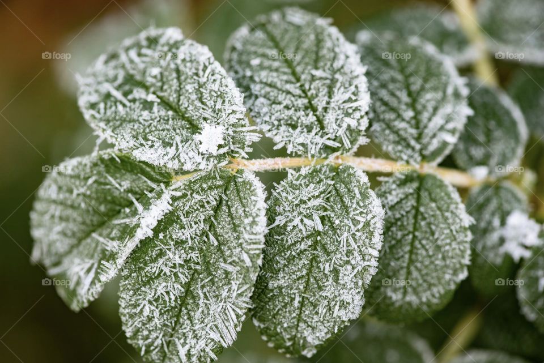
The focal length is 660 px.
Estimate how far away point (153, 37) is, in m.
0.061
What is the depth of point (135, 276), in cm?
5.7
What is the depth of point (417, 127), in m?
0.066
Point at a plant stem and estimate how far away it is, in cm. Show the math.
Position in the image: (351, 160)
Endpoints: (176, 176), (482, 180)
Span in pixels = √((482 − 176)² + (180 − 176)²) = 306 px
Real span ≈ 2.9 cm
Distance from the camera = focal length × real span ÷ span in pixels = 660 × 2.9 ÷ 306 = 6.3 cm
